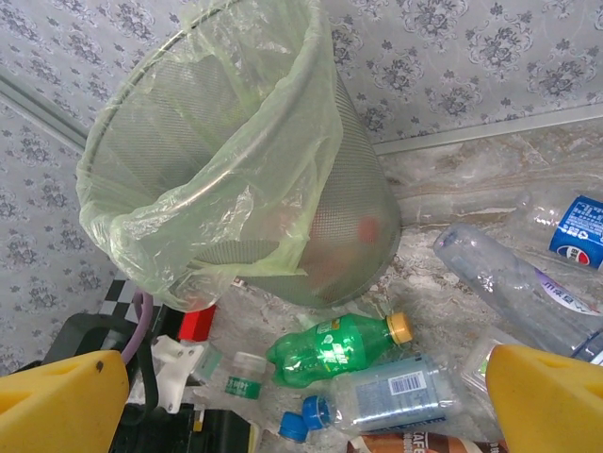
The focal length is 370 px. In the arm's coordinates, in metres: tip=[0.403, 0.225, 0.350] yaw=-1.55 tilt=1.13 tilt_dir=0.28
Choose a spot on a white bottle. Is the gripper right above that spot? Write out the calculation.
White bottle: at (411, 392)
Where the gripper would land: (486, 451)
Offset right in the image ~ -0.043 m
Offset up in the image ~ 0.045 m
Image right, in the arm's axes = (cos(yaw), sin(yaw)) = (cos(-1.55), sin(-1.55)) = (0.021, -1.000)
Image up, in the arm's axes = (-sin(yaw), cos(yaw)) = (1.000, 0.021)
Move = offset right * image right + offset up * image up = -0.043 * (0.021, -1.000) + 0.045 * (1.000, 0.021) = (0.044, 0.044) m
Goal = tip + move = (0.403, 0.225) + (0.044, 0.044) = (0.447, 0.269) m
Distance to move = sqrt(0.044**2 + 0.044**2) = 0.062 m
Lined up (within 0.02 m)? 0.062 >= 0.02, so no
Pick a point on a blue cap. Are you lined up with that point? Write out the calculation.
Blue cap: at (294, 429)
Where the gripper would land: (486, 451)
Offset right in the image ~ -0.174 m
Offset up in the image ~ 0.027 m
Image right, in the arm's axes = (cos(yaw), sin(yaw)) = (cos(-1.55), sin(-1.55)) = (0.021, -1.000)
Image up, in the arm's axes = (-sin(yaw), cos(yaw)) = (1.000, 0.021)
Move = offset right * image right + offset up * image up = -0.174 * (0.021, -1.000) + 0.027 * (1.000, 0.021) = (0.023, 0.175) m
Goal = tip + move = (0.403, 0.225) + (0.023, 0.175) = (0.426, 0.400) m
Distance to move = sqrt(0.023**2 + 0.175**2) = 0.177 m
Lined up (within 0.02 m)? 0.177 >= 0.02, so no
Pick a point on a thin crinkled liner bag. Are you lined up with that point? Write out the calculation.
Thin crinkled liner bag: at (222, 93)
Where the gripper would land: (486, 451)
Offset right in the image ~ -0.163 m
Offset up in the image ~ 0.363 m
Image right, in the arm's axes = (cos(yaw), sin(yaw)) = (cos(-1.55), sin(-1.55)) = (0.021, -1.000)
Image up, in the arm's axes = (-sin(yaw), cos(yaw)) = (1.000, 0.021)
Move = offset right * image right + offset up * image up = -0.163 * (0.021, -1.000) + 0.363 * (1.000, 0.021) = (0.360, 0.171) m
Goal = tip + move = (0.403, 0.225) + (0.360, 0.171) = (0.763, 0.396) m
Distance to move = sqrt(0.360**2 + 0.171**2) = 0.399 m
Lined up (within 0.02 m)? 0.399 >= 0.02, so no
